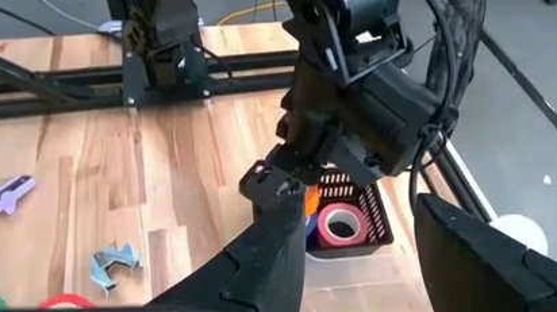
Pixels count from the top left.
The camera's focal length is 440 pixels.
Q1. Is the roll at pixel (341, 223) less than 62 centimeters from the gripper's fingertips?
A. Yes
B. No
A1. A. Yes

